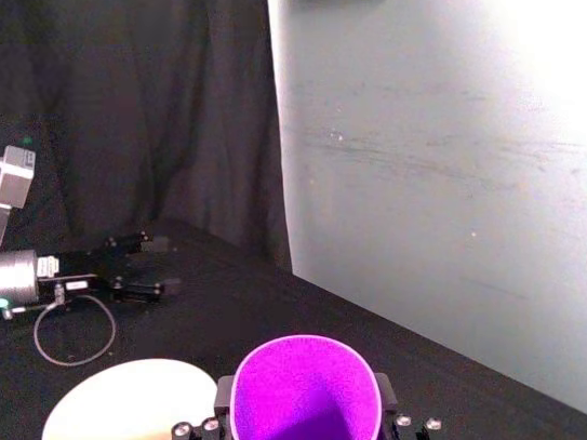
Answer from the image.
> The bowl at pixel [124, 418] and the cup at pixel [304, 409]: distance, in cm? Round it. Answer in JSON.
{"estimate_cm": 28}
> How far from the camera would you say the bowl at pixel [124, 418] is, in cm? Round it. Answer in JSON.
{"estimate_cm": 37}
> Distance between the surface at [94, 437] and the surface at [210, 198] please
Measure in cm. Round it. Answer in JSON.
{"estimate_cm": 75}
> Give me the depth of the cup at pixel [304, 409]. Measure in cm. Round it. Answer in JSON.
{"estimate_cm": 17}
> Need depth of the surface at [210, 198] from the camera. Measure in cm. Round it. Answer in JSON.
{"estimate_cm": 105}
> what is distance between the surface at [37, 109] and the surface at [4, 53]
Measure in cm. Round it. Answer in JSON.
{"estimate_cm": 10}
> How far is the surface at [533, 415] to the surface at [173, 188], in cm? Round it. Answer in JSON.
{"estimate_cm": 83}
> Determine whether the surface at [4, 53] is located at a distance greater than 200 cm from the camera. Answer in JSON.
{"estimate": false}
